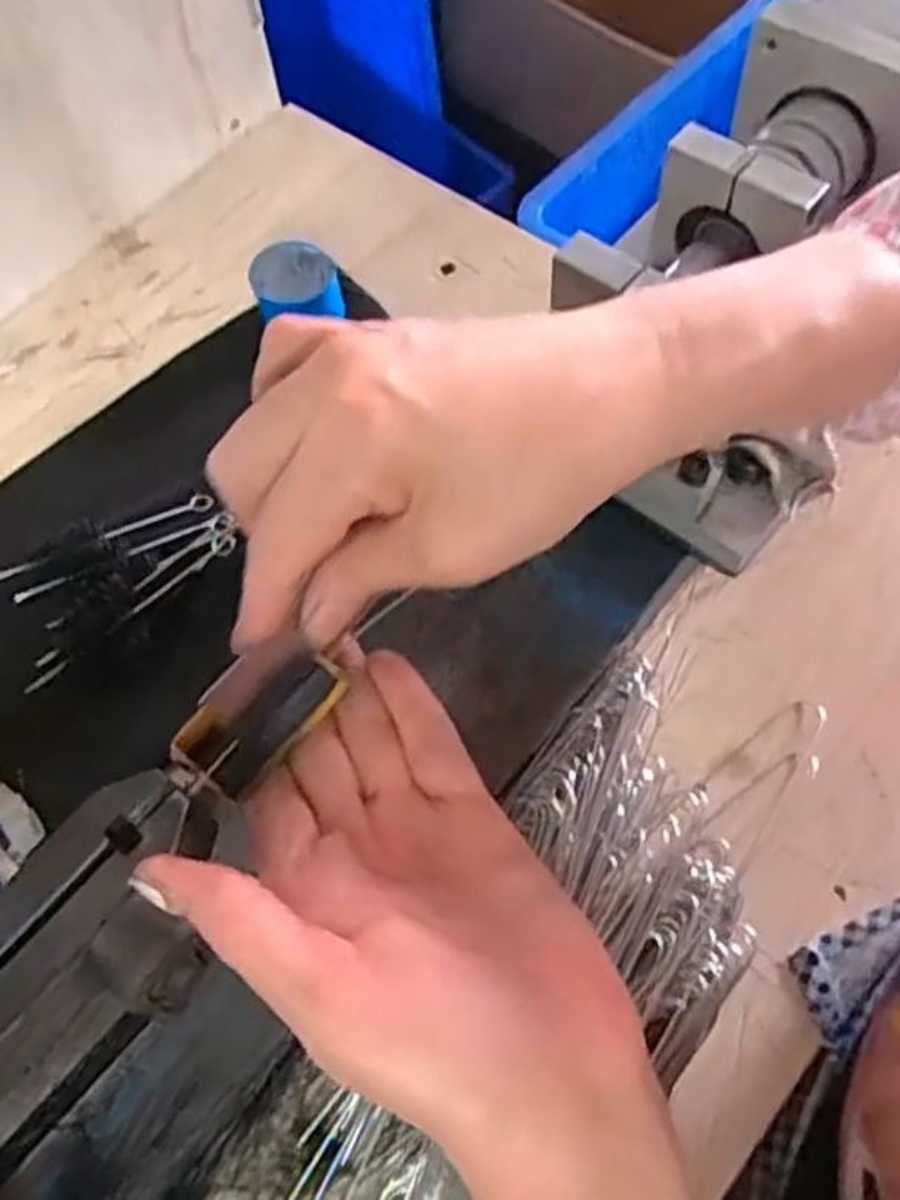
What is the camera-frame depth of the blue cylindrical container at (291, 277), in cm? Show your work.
Edge pixels: (248, 281), (339, 281)
True span across the view: about 5.4 cm
Apparent span = 339 - 248 = 91 px
Focal length: about 900 px
Depth = focal length * true span / apparent span = 900 * 5.4 / 91 = 53.4 cm
